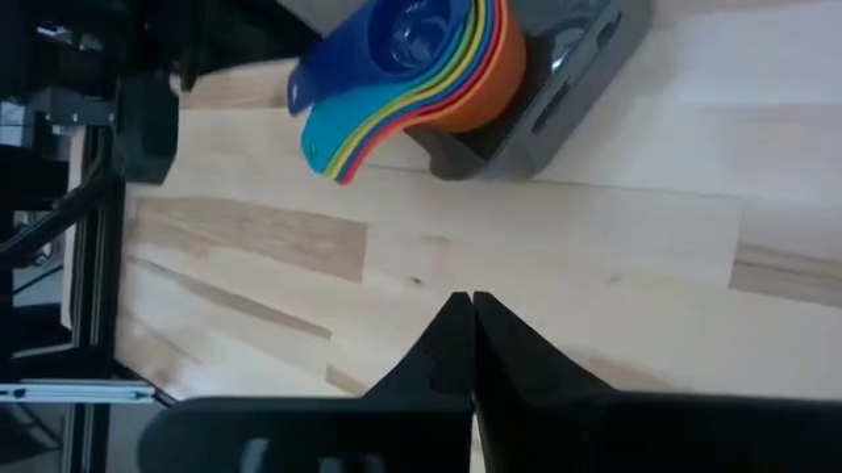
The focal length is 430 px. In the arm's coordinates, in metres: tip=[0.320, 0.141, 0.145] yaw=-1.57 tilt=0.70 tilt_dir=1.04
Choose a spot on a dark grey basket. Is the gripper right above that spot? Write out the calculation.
Dark grey basket: at (578, 66)
Spot straight below the gripper: (613, 270)
Offset right in the picture ≈ -0.018 m
Offset up in the picture ≈ 0.112 m
Picture right, in the arm's axes = (cos(yaw), sin(yaw)) = (cos(-1.57), sin(-1.57)) = (0.001, -1.000)
Picture up, in the arm's axes = (-sin(yaw), cos(yaw)) = (1.000, 0.001)
Move = offset right × picture right + offset up × picture up = -0.018 × (0.001, -1.000) + 0.112 × (1.000, 0.001) = (0.112, 0.018) m
Goal = tip + move = (0.320, 0.141) + (0.112, 0.018) = (0.432, 0.159) m
Distance to move = √(0.112² + 0.018²) = 0.113 m
Lined up (within 0.02 m)? 0.113 ≥ 0.02, so no
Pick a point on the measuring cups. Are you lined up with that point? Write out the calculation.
Measuring cups: at (421, 53)
Spot straight below the gripper: (613, 270)
Offset right in the picture ≈ -0.075 m
Offset up in the picture ≈ 0.110 m
Picture right, in the arm's axes = (cos(yaw), sin(yaw)) = (cos(-1.57), sin(-1.57)) = (0.001, -1.000)
Picture up, in the arm's axes = (-sin(yaw), cos(yaw)) = (1.000, 0.001)
Move = offset right × picture right + offset up × picture up = -0.075 × (0.001, -1.000) + 0.110 × (1.000, 0.001) = (0.110, 0.075) m
Goal = tip + move = (0.320, 0.141) + (0.110, 0.075) = (0.430, 0.216) m
Distance to move = √(0.110² + 0.075²) = 0.133 m
Lined up (within 0.02 m)? 0.133 ≥ 0.02, so no
